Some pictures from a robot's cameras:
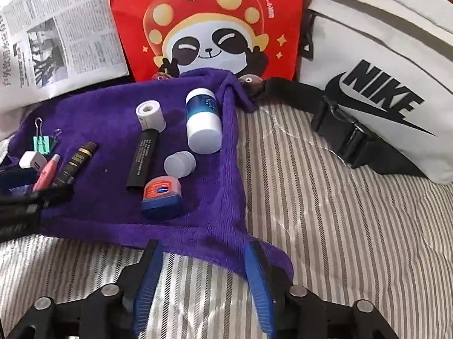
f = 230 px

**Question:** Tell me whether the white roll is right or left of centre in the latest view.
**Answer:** left

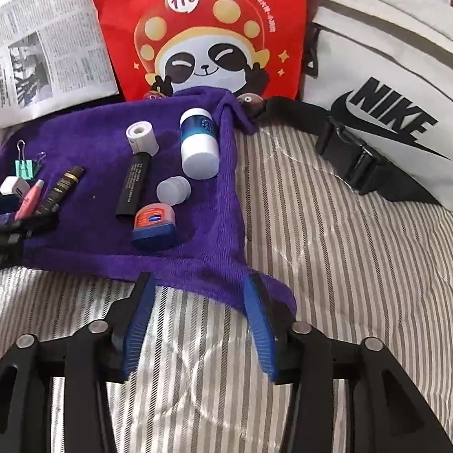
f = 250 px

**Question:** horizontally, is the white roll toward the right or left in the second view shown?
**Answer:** left

